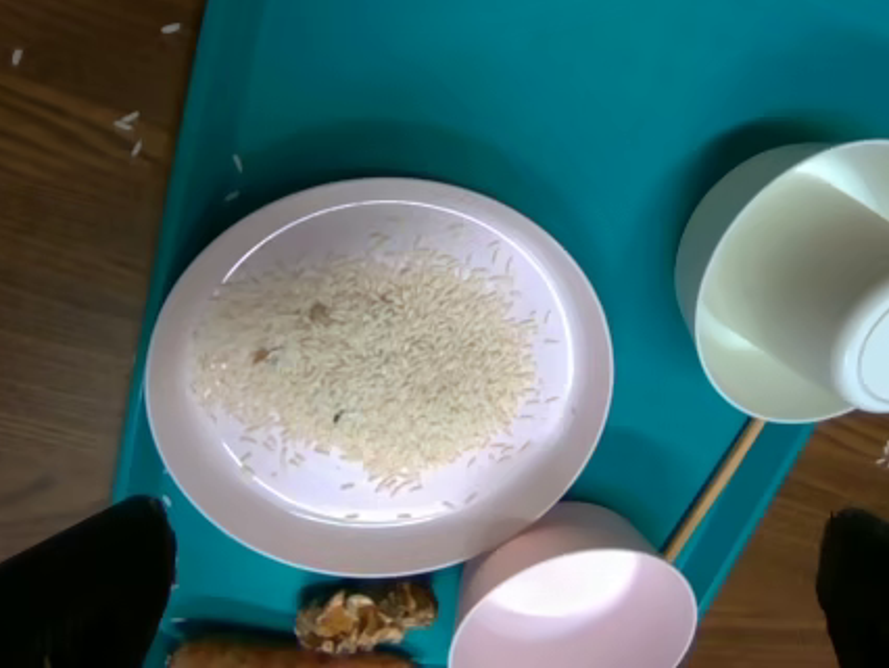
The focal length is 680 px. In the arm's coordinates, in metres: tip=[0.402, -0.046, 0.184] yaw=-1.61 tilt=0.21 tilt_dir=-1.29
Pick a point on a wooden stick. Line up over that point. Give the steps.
Wooden stick: at (743, 441)
Where the gripper would land: (404, 207)
Offset right in the image ≈ 0.165 m
Offset up in the image ≈ -0.130 m
Image right, in the arm's axes = (cos(yaw), sin(yaw)) = (cos(-1.61), sin(-1.61)) = (-0.039, -0.999)
Image up, in the arm's axes = (-sin(yaw), cos(yaw)) = (0.999, -0.039)
Move = offset right × image right + offset up × image up = 0.165 × (-0.039, -0.999) + (-0.130) × (0.999, -0.039) = (-0.136, -0.160) m
Target = tip + move = (0.402, -0.046) + (-0.136, -0.160) = (0.266, -0.206) m
Distance to move = √((-0.136)² + (-0.160)²) = 0.210 m
Already lined up (within 0.02 m)? 0.210 ≥ 0.02, so no
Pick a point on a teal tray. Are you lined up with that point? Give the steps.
Teal tray: at (564, 61)
Where the gripper would land: (404, 207)
Offset right in the image ≈ 0.062 m
Offset up in the image ≈ 0.051 m
Image right, in the arm's axes = (cos(yaw), sin(yaw)) = (cos(-1.61), sin(-1.61)) = (-0.039, -0.999)
Image up, in the arm's axes = (-sin(yaw), cos(yaw)) = (0.999, -0.039)
Move = offset right × image right + offset up × image up = 0.062 × (-0.039, -0.999) + 0.051 × (0.999, -0.039) = (0.049, -0.064) m
Target = tip + move = (0.402, -0.046) + (0.049, -0.064) = (0.451, -0.110) m
Distance to move = √(0.049² + (-0.064)²) = 0.081 m
Lined up (within 0.02 m)? 0.081 ≥ 0.02, so no
